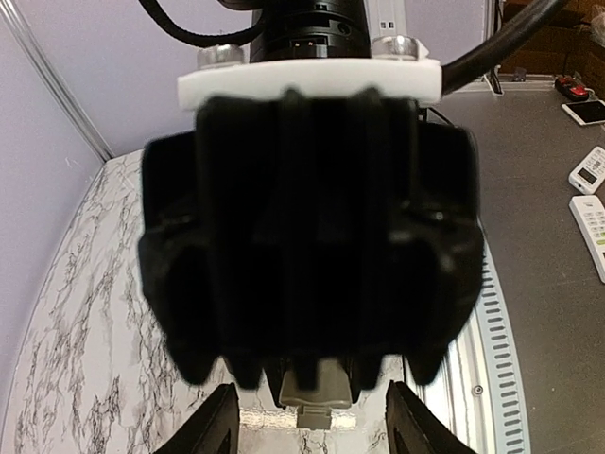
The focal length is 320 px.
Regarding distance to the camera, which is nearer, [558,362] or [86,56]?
[558,362]

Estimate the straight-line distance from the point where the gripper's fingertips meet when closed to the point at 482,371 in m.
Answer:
0.278

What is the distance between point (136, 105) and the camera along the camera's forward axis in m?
0.678

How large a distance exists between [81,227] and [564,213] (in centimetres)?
92.4

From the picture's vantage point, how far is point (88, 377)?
0.377 metres

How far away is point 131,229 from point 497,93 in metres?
0.790

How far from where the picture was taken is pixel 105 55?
559 millimetres

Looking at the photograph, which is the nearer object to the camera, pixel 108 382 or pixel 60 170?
pixel 108 382

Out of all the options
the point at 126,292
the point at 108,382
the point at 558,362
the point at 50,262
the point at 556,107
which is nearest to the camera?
the point at 558,362

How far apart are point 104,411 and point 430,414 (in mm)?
467

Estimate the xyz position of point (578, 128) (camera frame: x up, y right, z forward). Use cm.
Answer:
(20.5, 52.3, 44.2)

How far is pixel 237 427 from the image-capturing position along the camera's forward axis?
91 mm

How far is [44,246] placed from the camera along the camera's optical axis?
1.874ft

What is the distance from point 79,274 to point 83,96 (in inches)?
18.86

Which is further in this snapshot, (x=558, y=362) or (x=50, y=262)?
(x=50, y=262)

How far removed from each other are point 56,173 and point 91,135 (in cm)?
16.2

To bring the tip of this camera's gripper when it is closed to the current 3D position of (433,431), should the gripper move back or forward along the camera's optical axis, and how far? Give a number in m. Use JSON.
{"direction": "back", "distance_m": 0.032}

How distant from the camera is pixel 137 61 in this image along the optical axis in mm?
584

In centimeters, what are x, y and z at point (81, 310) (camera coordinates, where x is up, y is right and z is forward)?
(-13.7, -40.5, 46.0)

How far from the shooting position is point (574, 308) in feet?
0.931

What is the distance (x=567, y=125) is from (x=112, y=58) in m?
0.987

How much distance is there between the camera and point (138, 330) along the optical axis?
0.411m

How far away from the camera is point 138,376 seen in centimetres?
36.6

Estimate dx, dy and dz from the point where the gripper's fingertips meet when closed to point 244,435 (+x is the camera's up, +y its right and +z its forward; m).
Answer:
(-0.169, -0.072, 0.206)

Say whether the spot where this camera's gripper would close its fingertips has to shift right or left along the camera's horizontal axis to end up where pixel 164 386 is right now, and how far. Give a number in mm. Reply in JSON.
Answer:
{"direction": "left", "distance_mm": 188}

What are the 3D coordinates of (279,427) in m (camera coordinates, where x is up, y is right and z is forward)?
(-0.208, -0.031, 0.299)

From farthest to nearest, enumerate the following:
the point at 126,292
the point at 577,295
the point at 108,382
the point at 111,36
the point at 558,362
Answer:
1. the point at 111,36
2. the point at 126,292
3. the point at 108,382
4. the point at 577,295
5. the point at 558,362
